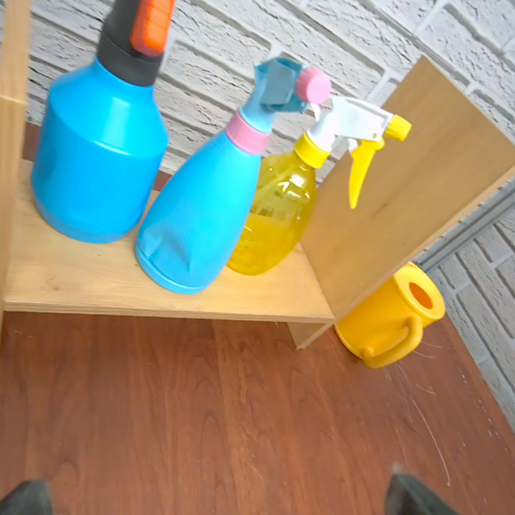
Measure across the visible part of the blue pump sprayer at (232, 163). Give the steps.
Real size ≈ 19.1 cm
Endpoints: (159, 284), (295, 61)
Size in pixels = √((295 - 159)² + (284 - 61)²) = 261 px
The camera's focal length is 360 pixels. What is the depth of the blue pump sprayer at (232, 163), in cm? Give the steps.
Distance = focal length · real size / size in pixels = 360 · 19.1 / 261 = 26.3 cm
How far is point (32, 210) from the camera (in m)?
0.30
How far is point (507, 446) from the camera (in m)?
0.58
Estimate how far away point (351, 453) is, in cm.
42.5
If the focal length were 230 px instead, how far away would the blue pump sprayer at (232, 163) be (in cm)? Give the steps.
Distance = focal length · real size / size in pixels = 230 · 19.1 / 261 = 16.8 cm
